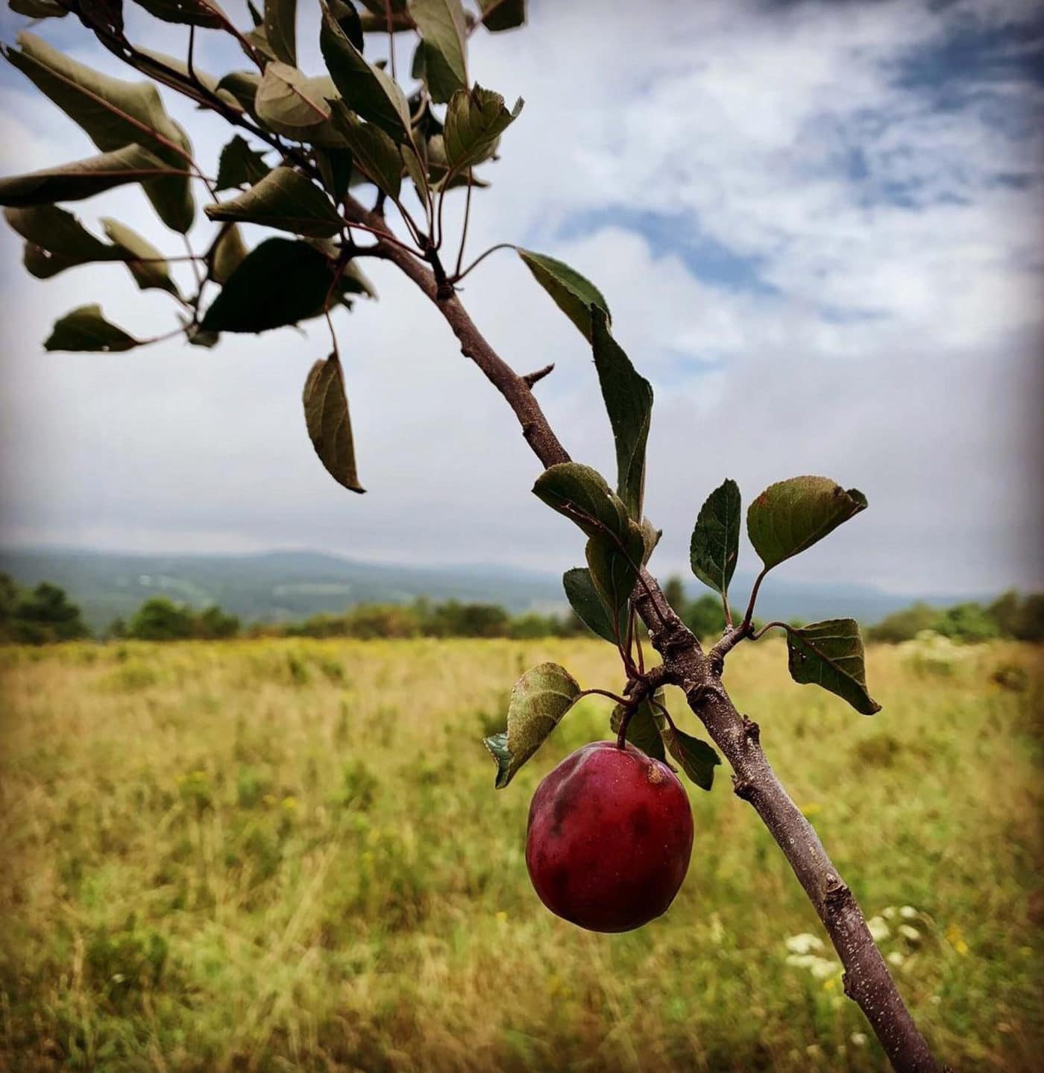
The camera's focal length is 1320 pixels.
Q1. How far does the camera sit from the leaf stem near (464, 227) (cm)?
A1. 56.0

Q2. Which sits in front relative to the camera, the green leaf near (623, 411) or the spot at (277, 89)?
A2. green leaf near (623, 411)

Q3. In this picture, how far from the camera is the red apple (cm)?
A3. 46.7

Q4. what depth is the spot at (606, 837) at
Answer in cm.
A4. 46.6

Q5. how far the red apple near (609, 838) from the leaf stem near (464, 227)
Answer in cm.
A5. 26.1

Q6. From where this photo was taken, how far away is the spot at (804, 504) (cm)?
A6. 42.1

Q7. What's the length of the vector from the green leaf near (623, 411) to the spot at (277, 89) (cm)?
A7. 23.7

